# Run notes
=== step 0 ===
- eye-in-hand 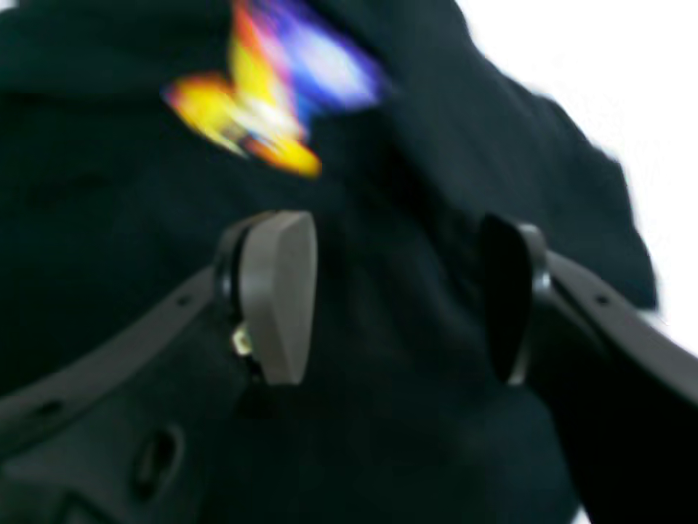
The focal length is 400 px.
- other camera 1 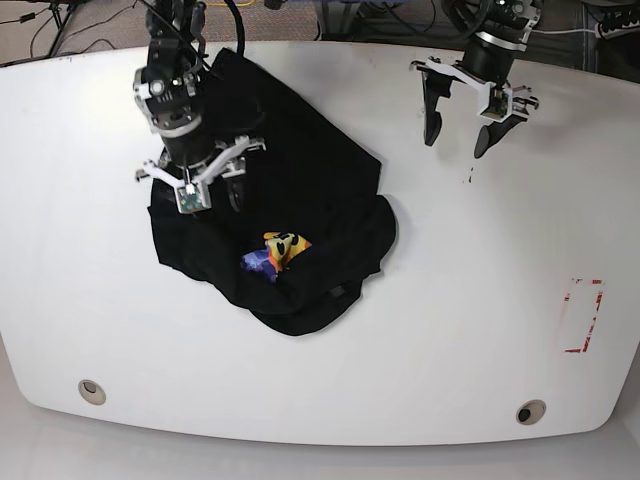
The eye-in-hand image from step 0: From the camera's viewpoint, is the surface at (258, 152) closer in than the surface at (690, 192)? Yep.
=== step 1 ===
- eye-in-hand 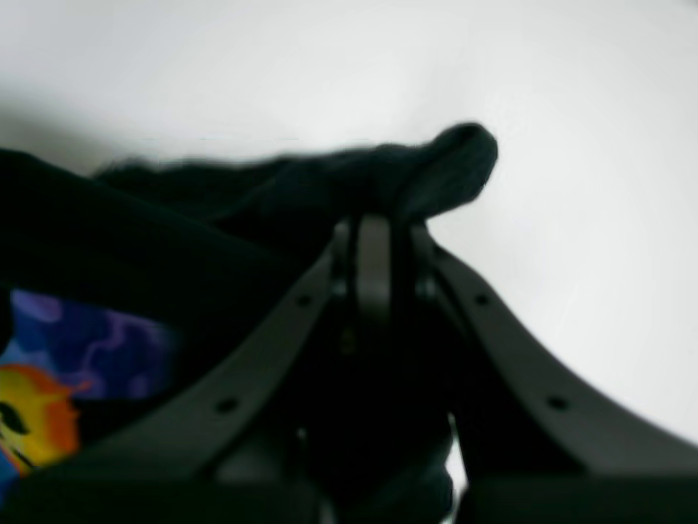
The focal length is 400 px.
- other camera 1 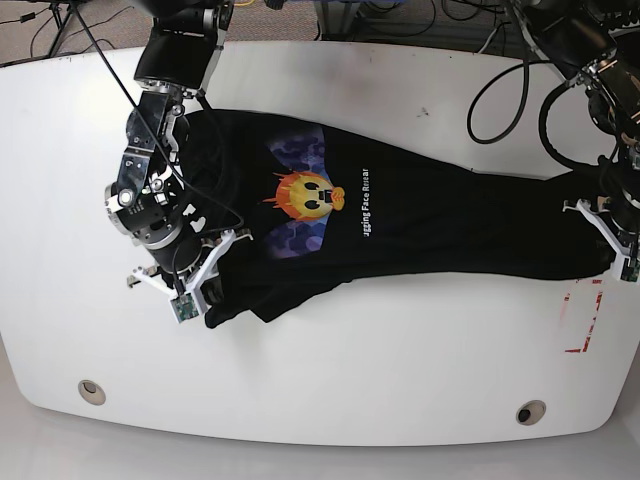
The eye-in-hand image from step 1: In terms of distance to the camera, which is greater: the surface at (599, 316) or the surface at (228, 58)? The surface at (228, 58) is deeper.
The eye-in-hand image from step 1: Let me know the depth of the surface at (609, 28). That's 338 millimeters.
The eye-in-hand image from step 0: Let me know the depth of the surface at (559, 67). Approximately 268 millimeters.
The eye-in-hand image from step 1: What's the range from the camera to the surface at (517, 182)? Looks like 289 millimeters.
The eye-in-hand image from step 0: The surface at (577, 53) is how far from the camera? Looks like 269 millimeters.
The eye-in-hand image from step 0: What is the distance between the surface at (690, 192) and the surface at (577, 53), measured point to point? It comes to 126 millimeters.
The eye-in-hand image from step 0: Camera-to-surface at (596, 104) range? I'd estimate 261 millimeters.
